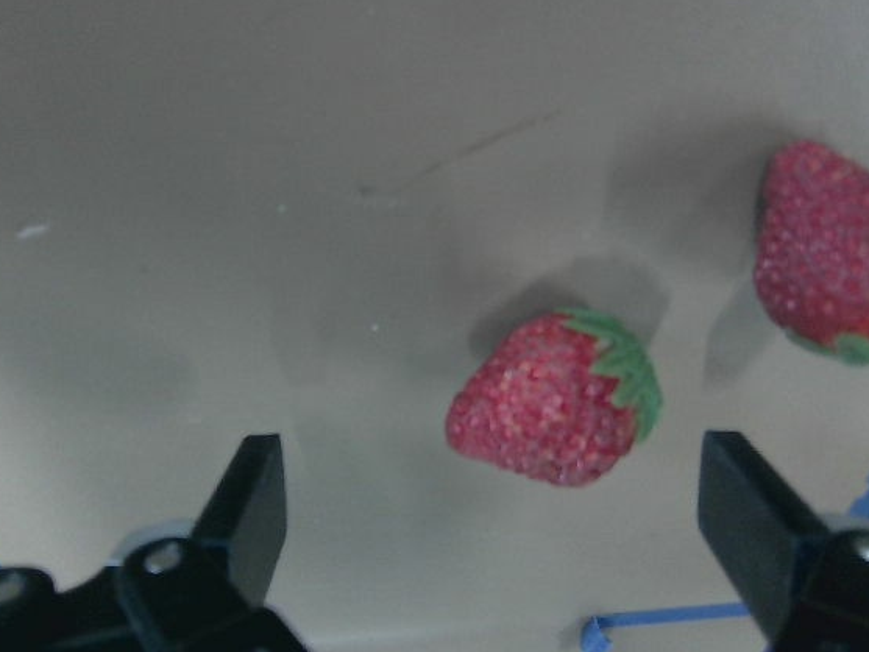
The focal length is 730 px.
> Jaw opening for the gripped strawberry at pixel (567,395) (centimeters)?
3.4
